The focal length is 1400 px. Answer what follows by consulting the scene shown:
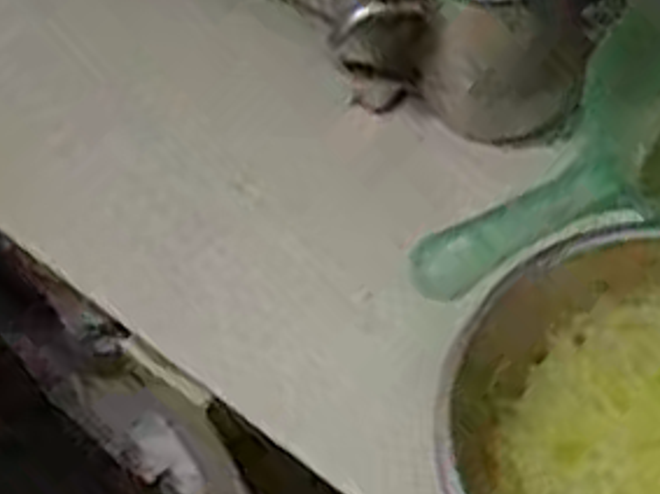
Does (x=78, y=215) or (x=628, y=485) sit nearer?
(x=628, y=485)

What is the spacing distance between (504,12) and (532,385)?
0.739ft

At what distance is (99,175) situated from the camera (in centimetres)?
95.6

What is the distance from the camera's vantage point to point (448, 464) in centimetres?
70.8

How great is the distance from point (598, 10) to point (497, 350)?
8.59 inches

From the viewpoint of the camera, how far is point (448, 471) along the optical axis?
2.321ft

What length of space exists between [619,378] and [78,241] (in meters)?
0.418

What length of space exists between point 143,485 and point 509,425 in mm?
523

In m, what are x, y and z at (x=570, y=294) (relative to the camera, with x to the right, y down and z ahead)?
(0.125, 0.025, 0.722)

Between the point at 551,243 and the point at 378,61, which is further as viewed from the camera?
the point at 378,61

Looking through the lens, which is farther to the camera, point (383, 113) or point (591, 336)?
point (383, 113)

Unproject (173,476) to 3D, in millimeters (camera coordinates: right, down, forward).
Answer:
(-128, 190, 1167)

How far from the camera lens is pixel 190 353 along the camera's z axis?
0.994 meters

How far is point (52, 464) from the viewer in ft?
3.690

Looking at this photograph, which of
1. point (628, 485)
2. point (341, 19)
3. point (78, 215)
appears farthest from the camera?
point (78, 215)

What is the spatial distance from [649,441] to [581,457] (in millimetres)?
37

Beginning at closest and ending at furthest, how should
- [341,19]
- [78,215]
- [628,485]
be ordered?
1. [628,485]
2. [341,19]
3. [78,215]

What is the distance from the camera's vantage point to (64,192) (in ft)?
3.143

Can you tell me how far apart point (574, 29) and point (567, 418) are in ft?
0.769

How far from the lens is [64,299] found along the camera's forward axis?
3.427ft

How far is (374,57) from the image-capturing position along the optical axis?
0.846 metres

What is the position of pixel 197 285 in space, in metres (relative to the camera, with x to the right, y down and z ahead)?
(-0.091, 0.027, 0.981)

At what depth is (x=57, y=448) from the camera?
1.120 meters
